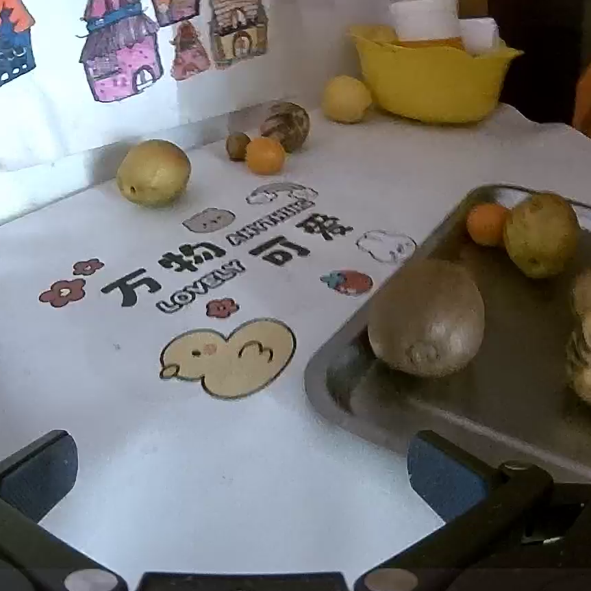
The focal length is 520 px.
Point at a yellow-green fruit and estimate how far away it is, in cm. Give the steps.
Position in the image: (155, 172)
Opposite edges: (121, 162), (187, 184)
Span in the image = √((187 - 121)² + (184 - 162)²) = 70 px
True span ≈ 5.5 cm
Depth = focal length · true span / span in the image = 520 · 5.5 / 70 = 40.9 cm
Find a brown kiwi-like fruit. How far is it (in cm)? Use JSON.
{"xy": [426, 316], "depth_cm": 21.5}
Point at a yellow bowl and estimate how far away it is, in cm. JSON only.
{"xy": [435, 80], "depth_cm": 48.8}
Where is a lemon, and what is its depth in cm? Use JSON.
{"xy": [346, 99], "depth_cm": 53.6}
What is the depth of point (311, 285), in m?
0.310
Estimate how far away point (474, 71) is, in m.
0.470
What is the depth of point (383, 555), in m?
0.169
